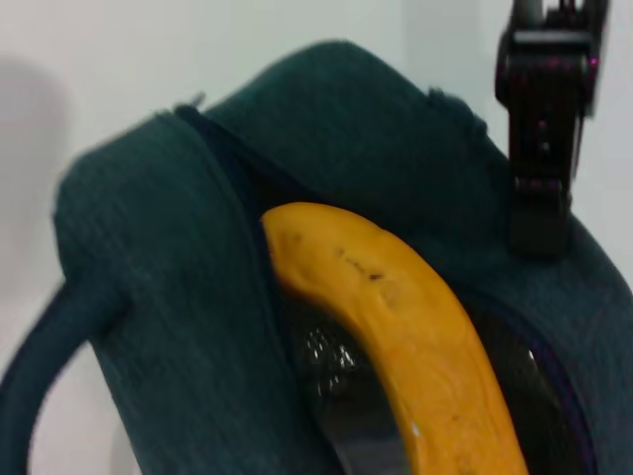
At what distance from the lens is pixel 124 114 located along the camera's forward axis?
1.141 feet

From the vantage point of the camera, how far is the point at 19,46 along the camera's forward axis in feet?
1.146

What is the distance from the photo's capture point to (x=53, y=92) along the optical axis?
347 mm

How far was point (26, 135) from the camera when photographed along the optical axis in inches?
13.32

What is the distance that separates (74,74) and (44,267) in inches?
4.50

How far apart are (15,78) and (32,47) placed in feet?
0.070

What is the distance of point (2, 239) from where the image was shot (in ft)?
1.062

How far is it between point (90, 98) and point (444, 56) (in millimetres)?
208

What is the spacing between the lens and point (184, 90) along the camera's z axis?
1.159ft

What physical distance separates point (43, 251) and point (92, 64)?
114 mm

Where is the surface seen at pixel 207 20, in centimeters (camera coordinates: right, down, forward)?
(-7.0, -13.2, 36.5)

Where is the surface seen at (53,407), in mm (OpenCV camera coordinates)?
(-136, 85, 306)

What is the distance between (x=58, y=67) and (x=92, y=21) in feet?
0.116

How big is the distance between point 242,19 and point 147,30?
0.057 metres

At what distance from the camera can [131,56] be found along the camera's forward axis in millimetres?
359

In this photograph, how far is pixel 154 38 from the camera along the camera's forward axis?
362mm

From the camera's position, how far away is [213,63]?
359mm

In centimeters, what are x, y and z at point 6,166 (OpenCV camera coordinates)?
(-17.4, -4.0, 33.3)
